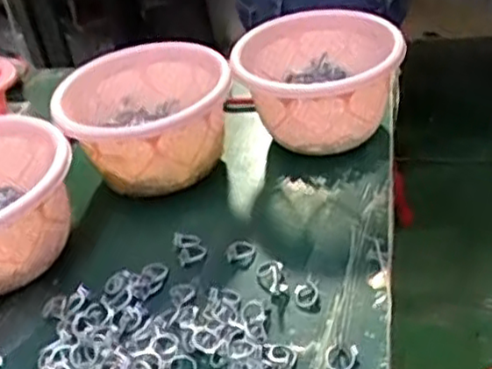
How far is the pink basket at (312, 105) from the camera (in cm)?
59.9
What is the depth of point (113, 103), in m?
0.539
